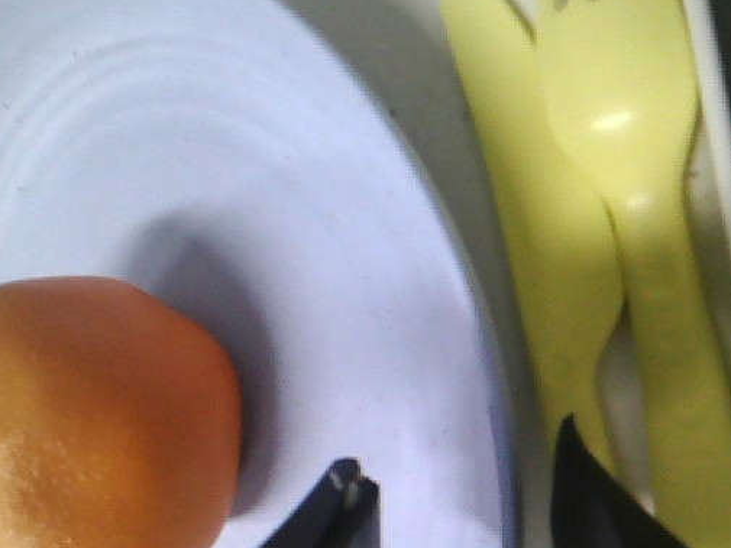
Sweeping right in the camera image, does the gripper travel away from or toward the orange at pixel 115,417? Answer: Away from
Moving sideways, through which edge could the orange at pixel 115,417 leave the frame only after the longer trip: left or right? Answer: Right
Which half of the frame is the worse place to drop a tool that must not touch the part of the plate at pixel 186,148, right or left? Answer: Left
